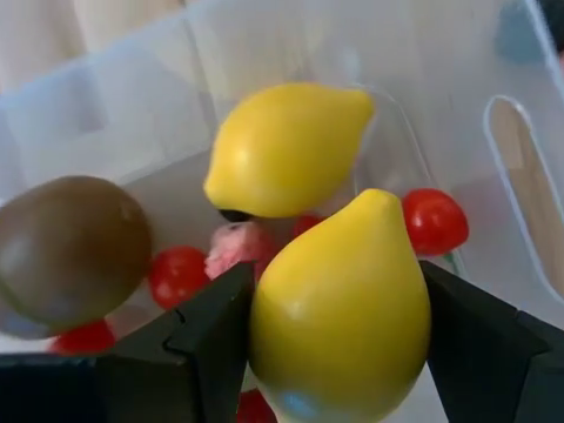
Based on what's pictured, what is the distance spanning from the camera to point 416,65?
140 millimetres

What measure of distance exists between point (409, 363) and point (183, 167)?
0.11 metres

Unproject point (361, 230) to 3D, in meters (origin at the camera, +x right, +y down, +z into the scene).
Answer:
(0.018, 0.004, 0.083)

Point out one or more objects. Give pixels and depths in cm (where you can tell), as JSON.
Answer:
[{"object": "brown kiwi", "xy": [58, 252]}, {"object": "yellow lemon", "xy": [338, 299], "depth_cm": 7.6}]

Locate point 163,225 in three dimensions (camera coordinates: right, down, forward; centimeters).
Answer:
(-4.7, 0.6, 15.7)

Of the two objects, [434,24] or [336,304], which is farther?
[434,24]

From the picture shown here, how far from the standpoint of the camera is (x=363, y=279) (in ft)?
0.25

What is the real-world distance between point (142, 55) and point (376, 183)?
0.10m

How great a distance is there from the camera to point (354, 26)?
14.1cm

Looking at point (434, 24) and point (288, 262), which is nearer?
point (288, 262)

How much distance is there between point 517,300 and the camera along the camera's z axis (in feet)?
0.47

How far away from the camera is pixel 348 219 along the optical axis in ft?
0.28

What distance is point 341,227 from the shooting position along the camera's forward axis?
0.09 metres

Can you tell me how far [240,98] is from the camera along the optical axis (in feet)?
0.49

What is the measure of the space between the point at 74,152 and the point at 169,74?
5.0cm

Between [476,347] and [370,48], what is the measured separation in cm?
11.2

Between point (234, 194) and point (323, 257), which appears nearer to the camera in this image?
point (323, 257)

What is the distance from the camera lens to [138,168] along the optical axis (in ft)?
0.51
